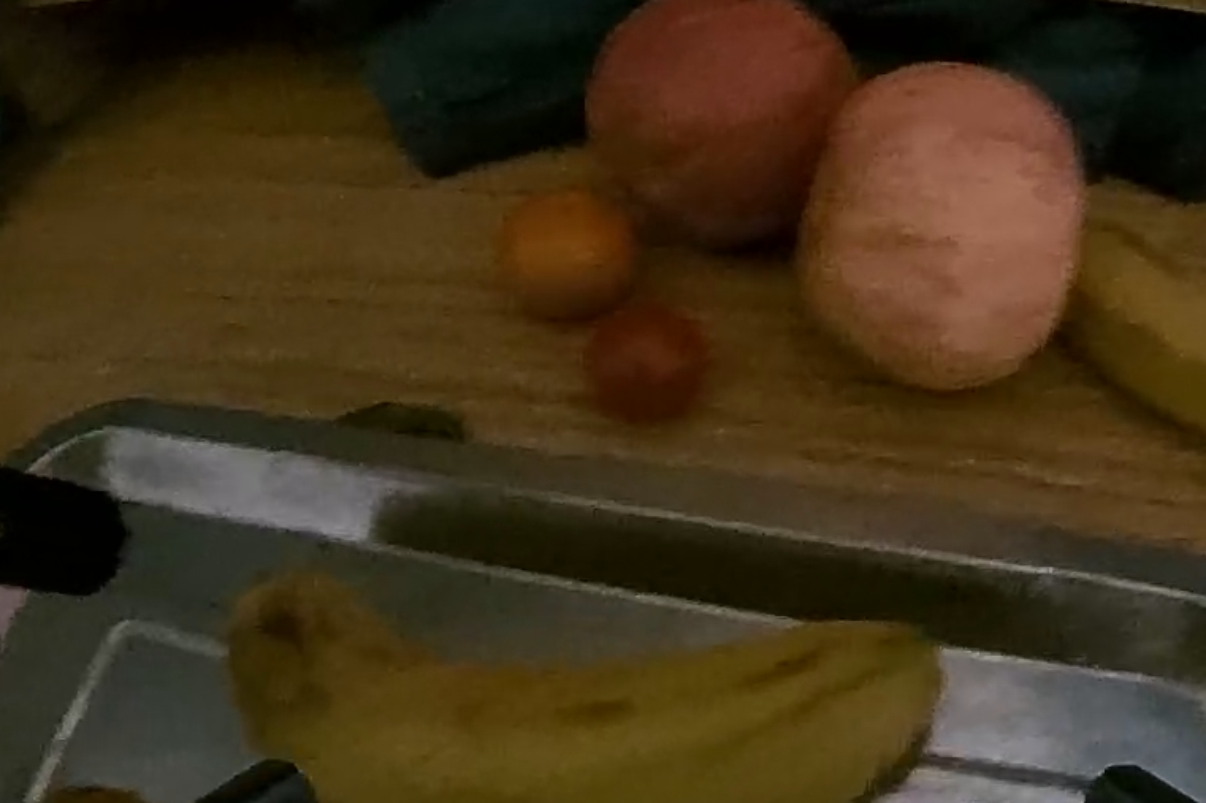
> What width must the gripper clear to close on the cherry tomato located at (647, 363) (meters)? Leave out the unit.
0.026
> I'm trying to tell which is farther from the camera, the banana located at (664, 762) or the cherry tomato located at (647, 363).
cherry tomato
